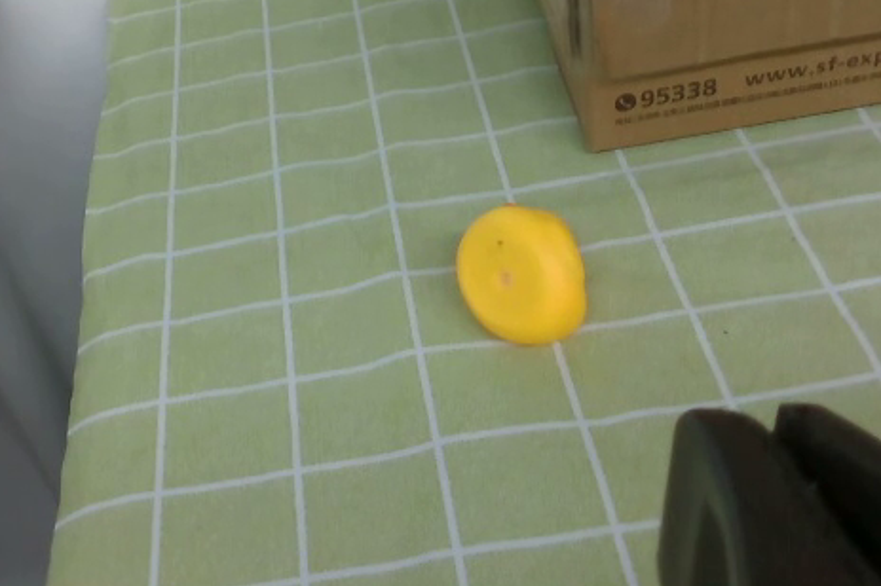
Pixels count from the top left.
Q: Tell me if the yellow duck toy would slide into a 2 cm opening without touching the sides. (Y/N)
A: N.
